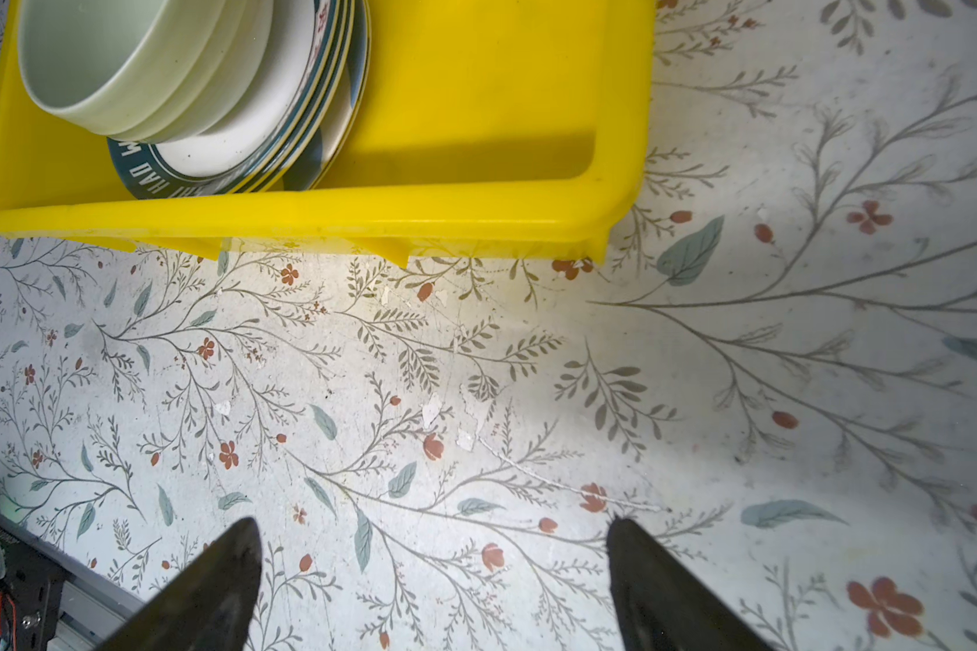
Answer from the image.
In image space, the end effector points at the yellow plastic bin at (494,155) after moving up.
The forward distance from the fingertips along the tool axis to the yellow plastic bin is 160 millimetres.
Lining my fingers up with the yellow plastic bin takes a sideways move of 32 millimetres to the right.
